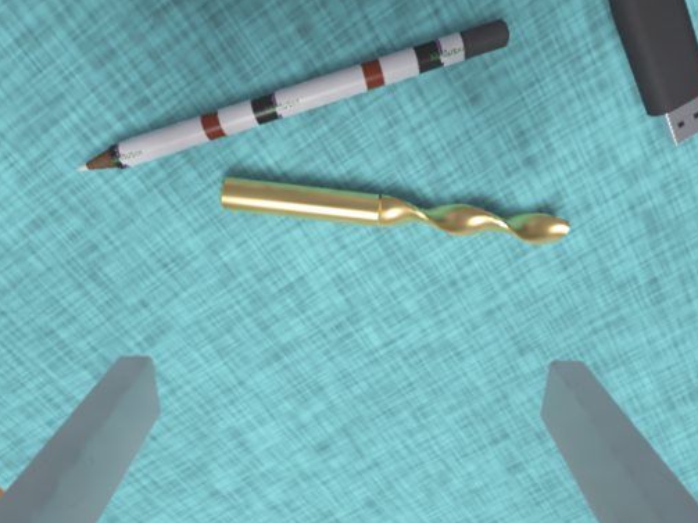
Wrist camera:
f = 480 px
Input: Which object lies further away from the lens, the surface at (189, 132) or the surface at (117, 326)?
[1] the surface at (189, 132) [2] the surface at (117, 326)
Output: [2] the surface at (117, 326)
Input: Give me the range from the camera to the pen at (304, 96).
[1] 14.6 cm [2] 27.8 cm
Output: [1] 14.6 cm
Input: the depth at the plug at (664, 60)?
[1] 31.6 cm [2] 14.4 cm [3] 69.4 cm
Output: [2] 14.4 cm
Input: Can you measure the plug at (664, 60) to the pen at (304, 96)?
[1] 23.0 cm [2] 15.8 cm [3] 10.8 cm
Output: [3] 10.8 cm
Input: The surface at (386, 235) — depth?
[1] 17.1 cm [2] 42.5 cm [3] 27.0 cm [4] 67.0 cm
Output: [1] 17.1 cm
